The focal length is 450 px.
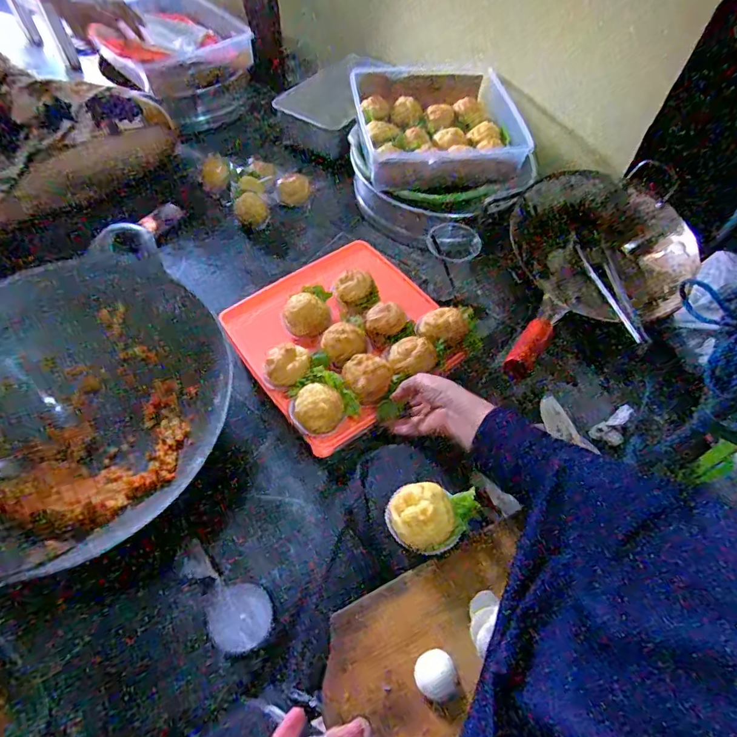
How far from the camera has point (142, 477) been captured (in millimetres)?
602

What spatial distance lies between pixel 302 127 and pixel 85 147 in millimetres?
429

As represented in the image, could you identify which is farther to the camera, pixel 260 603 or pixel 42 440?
pixel 42 440

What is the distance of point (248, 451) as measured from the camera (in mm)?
643

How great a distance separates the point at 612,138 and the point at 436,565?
841mm

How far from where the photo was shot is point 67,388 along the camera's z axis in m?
0.68

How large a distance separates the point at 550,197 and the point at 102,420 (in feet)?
2.69

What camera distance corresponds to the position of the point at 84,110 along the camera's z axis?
2.902 ft

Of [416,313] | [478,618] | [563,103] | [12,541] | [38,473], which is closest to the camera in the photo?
[478,618]

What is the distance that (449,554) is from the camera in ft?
1.53

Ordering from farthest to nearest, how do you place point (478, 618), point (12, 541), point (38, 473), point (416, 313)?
point (416, 313) > point (38, 473) > point (12, 541) > point (478, 618)

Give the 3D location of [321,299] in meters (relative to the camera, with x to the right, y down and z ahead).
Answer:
(-0.072, -0.105, 0.694)

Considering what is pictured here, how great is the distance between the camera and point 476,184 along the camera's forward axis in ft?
2.68

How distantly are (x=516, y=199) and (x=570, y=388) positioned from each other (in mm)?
353

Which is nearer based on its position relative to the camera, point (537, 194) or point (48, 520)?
point (48, 520)

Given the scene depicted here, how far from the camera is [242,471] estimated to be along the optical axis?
62.9 centimetres

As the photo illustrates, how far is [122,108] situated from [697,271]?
108.2cm

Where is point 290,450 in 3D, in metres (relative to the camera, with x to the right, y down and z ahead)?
(-0.113, 0.118, 0.660)

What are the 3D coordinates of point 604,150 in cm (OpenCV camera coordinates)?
(45.8, -42.2, 88.1)

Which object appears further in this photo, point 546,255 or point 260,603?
point 546,255

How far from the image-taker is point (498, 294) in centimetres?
81.2

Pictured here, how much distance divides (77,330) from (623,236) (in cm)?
90.5

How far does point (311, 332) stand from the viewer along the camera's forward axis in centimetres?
68.3
